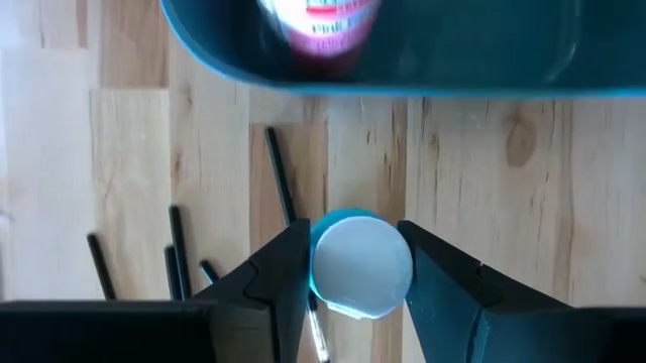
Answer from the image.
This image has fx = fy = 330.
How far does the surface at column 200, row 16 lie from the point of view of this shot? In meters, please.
0.115 m
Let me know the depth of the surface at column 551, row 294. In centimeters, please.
19.0 cm
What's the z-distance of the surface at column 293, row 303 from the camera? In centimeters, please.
7.5 cm
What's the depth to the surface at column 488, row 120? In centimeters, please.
18.2 cm
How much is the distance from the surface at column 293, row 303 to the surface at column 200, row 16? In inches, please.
4.0 in
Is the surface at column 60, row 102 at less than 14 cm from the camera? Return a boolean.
false
